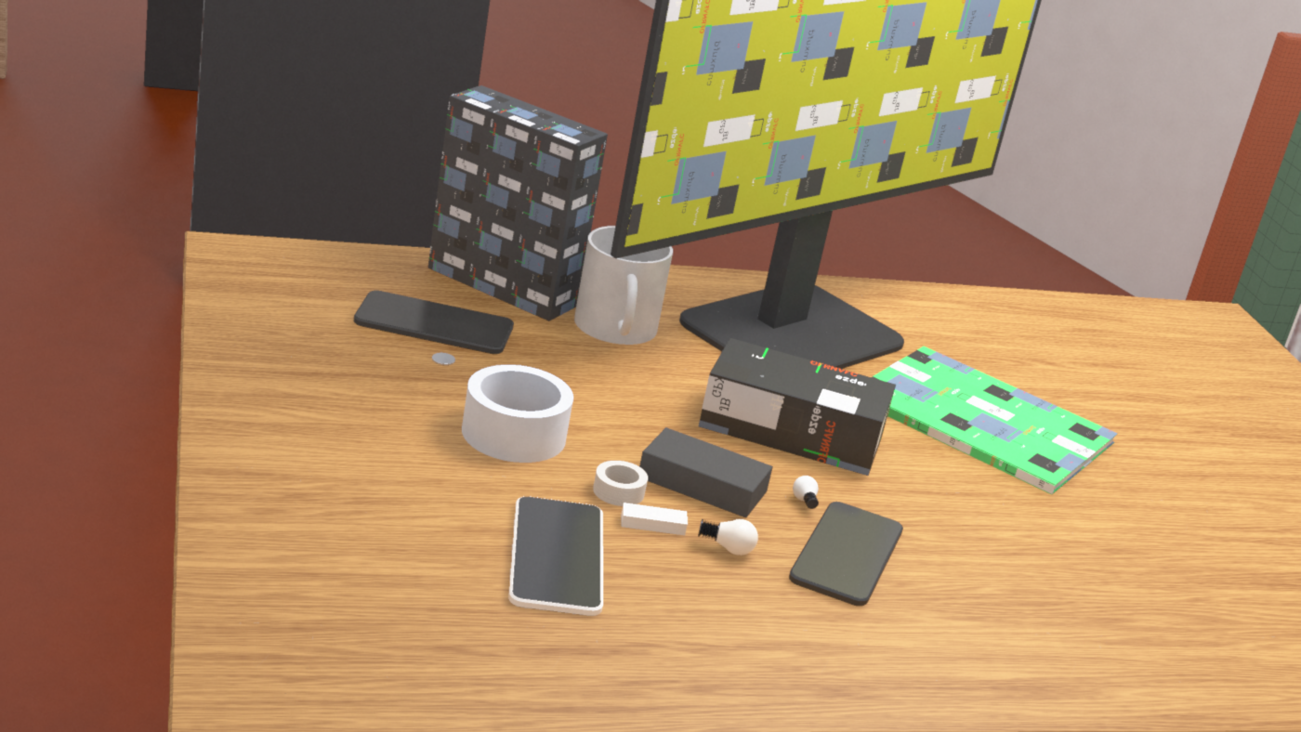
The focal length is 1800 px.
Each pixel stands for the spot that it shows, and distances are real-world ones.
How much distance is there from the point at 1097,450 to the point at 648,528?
0.54 m

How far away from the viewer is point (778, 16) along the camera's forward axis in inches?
67.93

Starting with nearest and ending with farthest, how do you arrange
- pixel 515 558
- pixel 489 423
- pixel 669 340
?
pixel 515 558 < pixel 489 423 < pixel 669 340

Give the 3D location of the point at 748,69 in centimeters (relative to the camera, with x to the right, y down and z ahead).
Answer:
(9.4, -28.6, 173.1)

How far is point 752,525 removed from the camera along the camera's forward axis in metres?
1.57

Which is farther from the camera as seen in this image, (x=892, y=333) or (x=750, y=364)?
(x=892, y=333)

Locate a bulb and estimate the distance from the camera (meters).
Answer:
(807, 490), 1.663 meters

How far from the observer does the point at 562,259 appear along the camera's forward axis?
189.0cm

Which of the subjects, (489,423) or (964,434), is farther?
(964,434)

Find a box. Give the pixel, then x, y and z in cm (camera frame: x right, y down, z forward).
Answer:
(516,201), at (-14.1, -17.3, 188.9)

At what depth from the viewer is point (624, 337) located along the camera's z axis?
6.226 feet

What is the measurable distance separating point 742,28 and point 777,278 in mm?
345

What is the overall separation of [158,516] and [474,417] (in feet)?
4.67

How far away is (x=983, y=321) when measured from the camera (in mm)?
2115

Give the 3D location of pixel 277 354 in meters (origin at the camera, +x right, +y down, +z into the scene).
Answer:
(-0.364, -0.011, 1.753)

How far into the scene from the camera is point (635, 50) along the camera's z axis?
5513mm

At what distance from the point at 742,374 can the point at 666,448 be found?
132 mm

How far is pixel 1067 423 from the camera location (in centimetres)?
189.2

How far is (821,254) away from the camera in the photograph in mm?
1973
